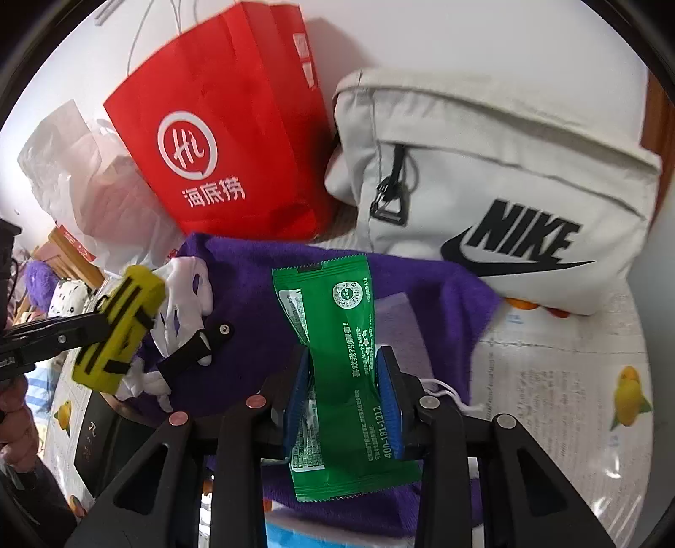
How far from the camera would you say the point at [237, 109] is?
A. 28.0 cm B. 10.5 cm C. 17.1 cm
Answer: C
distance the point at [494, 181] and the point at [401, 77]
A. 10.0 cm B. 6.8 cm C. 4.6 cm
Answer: A
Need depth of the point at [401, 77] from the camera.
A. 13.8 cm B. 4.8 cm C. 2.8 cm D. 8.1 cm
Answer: A
